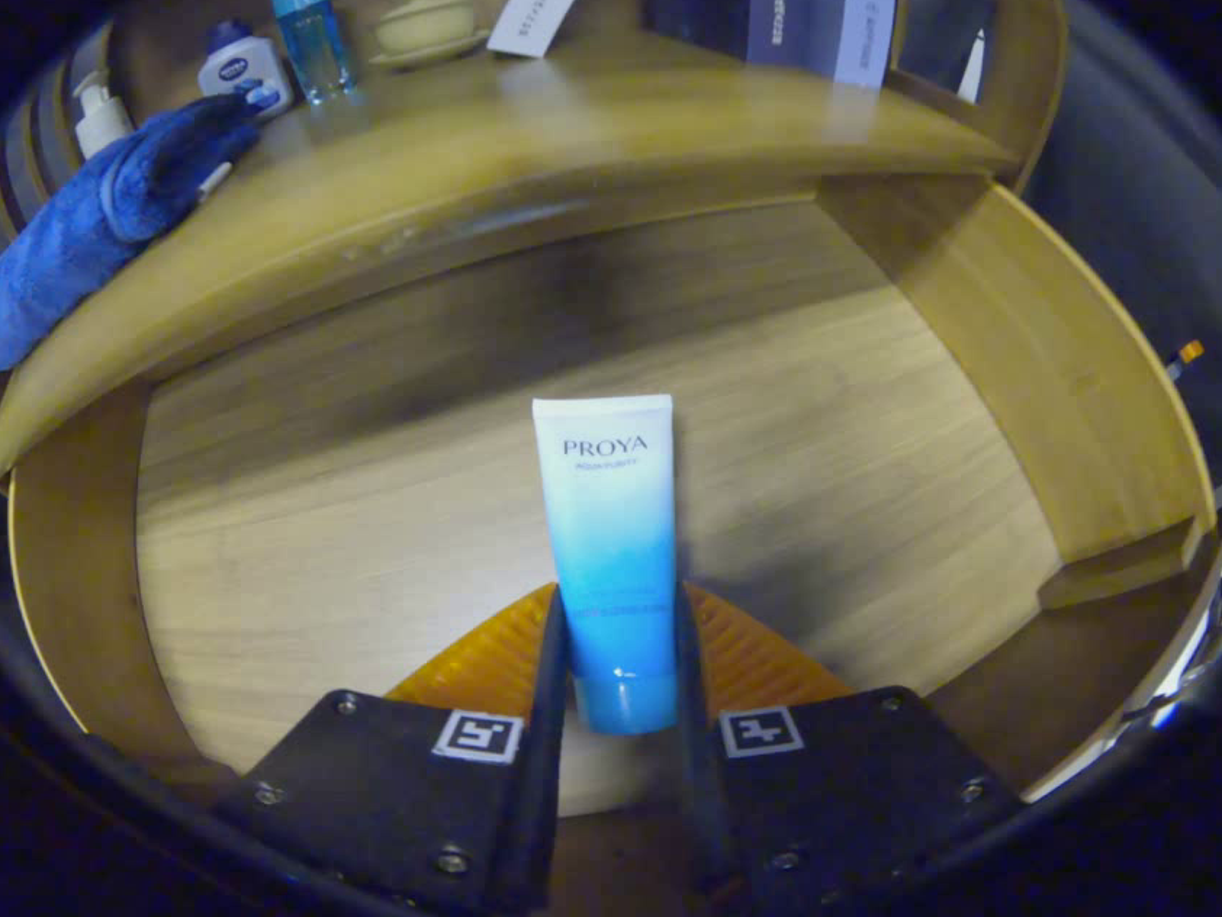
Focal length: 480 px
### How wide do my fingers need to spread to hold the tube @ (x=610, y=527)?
3.3 cm.

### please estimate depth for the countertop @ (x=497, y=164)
11.1 cm.

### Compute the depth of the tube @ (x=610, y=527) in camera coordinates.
12.2 cm.

